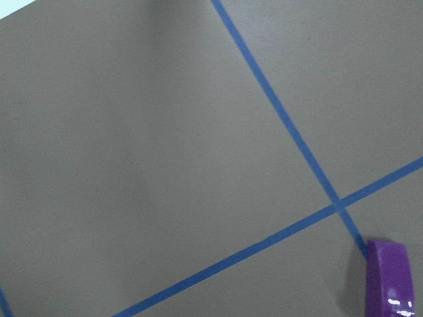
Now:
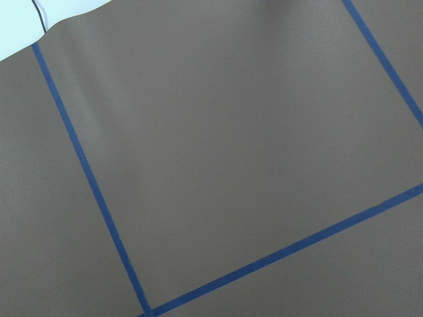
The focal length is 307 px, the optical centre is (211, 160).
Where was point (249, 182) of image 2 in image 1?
[133, 218]
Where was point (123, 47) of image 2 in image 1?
[6, 74]
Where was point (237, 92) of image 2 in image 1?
[123, 122]
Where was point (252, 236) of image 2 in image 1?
[135, 276]
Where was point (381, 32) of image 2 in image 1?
[269, 60]
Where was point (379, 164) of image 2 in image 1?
[264, 197]
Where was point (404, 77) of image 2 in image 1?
[290, 107]
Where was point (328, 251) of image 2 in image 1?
[212, 291]
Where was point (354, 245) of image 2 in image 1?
[238, 283]
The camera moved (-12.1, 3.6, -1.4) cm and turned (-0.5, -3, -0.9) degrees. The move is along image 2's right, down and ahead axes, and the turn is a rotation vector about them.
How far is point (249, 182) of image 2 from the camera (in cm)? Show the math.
Match in image 1: (133, 218)
Lens distortion: small
With the camera's turn undone = (133, 218) rotated by (0.5, 3, 0.9) degrees = (149, 213)
Shift in x = 149 - 249 = -100 px
Pixels from centre = 149 - 211 = -62 px
Depth = (focal length * move right - pixels from centre * move ahead) / shift = (307 * (-12.1) - (-62) * (-1.4)) / (-100) = (-3714.7 - 86.8) / (-100) = -3801.5 / (-100) = 38.0 cm
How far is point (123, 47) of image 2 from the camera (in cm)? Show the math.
Match in image 1: (6, 74)
Lens distortion: small
With the camera's turn undone = (6, 74) rotated by (0.5, 3, 0.9) degrees = (29, 71)
Shift in x = 29 - 123 = -94 px
Pixels from centre = 29 - 211 = -182 px
Depth = (focal length * move right - pixels from centre * move ahead) / shift = (307 * (-12.1) - (-182) * (-1.4)) / (-94) = (-3714.7 - 254.8) / (-94) = -3969.5 / (-94) = 42.2 cm
